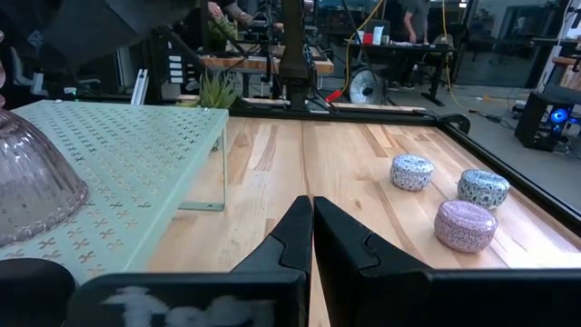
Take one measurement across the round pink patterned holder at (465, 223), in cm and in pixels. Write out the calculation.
Real span ≈ 5.9 cm
Edges: (455, 249), (473, 204)
Apparent span = sqrt((473 - 455)^2 + (249 - 204)^2) = 48 px
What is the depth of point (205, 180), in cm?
46.0
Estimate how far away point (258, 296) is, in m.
0.03
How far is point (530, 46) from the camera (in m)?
4.24
